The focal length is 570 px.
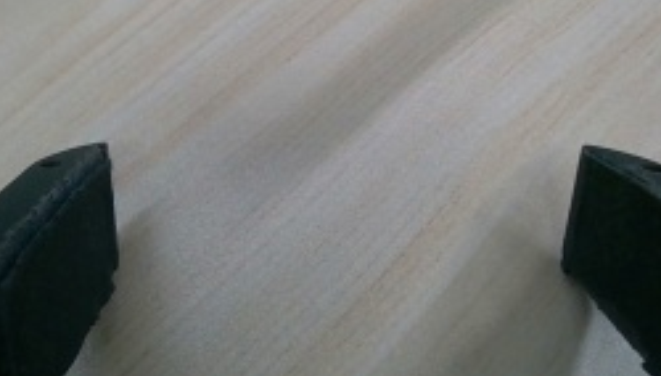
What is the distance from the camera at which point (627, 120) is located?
162 mm

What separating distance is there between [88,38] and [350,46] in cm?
7.9

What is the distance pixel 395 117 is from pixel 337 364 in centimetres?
6.6

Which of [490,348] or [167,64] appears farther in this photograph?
[167,64]

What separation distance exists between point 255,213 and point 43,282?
0.074 metres

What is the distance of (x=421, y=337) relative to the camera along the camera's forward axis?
0.137 m

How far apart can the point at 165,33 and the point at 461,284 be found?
10.9cm

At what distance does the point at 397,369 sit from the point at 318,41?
0.304ft

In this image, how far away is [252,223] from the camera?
0.145 m

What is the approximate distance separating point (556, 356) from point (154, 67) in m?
0.128

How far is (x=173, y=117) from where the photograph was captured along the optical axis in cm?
15.6

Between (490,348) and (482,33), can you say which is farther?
(482,33)

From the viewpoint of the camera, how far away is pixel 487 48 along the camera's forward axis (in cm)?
16.9

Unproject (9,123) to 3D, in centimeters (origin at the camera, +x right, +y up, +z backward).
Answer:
(-9.0, 1.8, -15.2)

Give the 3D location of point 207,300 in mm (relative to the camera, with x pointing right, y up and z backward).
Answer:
(-29, -27, -137)

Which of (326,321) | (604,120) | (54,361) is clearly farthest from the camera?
(604,120)

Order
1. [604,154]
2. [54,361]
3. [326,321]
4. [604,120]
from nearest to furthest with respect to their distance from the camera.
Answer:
[54,361], [604,154], [326,321], [604,120]

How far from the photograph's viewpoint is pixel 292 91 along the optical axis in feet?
0.526

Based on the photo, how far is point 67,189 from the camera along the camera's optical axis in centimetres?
8.4

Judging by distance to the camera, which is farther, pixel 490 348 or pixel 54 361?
pixel 490 348

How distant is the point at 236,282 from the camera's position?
0.456 ft

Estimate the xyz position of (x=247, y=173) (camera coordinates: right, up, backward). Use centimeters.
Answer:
(-2.2, 0.4, -15.0)

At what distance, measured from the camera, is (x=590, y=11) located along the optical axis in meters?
0.176
